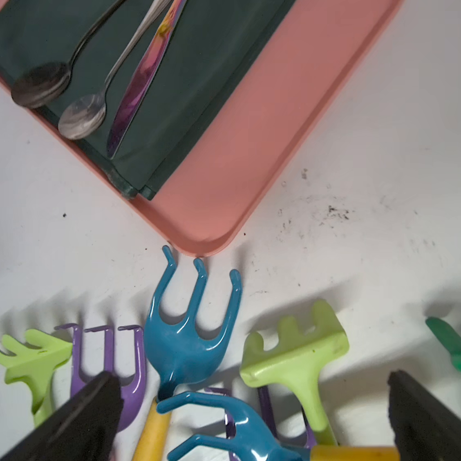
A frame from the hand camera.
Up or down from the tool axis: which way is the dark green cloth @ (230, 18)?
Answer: up
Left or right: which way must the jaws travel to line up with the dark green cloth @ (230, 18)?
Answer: left
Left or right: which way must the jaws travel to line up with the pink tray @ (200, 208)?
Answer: left
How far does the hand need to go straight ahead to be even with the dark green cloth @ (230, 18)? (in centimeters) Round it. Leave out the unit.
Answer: 21
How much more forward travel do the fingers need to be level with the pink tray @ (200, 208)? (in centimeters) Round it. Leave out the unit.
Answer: 15
